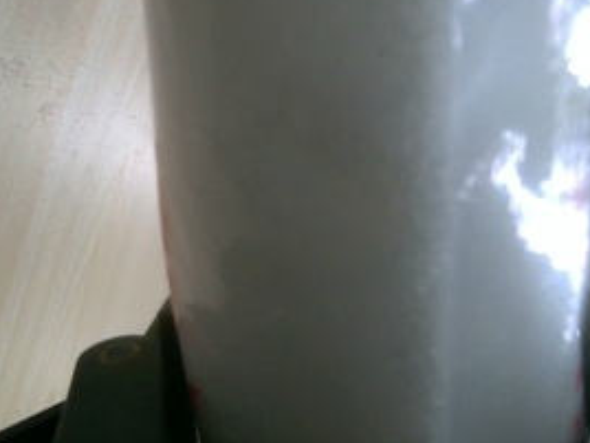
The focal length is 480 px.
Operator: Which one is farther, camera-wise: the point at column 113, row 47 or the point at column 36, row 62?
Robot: The point at column 113, row 47.
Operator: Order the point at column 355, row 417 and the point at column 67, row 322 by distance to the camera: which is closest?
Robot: The point at column 355, row 417.
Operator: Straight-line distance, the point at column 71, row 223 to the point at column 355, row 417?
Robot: ~229 mm.
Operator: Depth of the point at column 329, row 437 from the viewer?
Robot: ~62 mm.
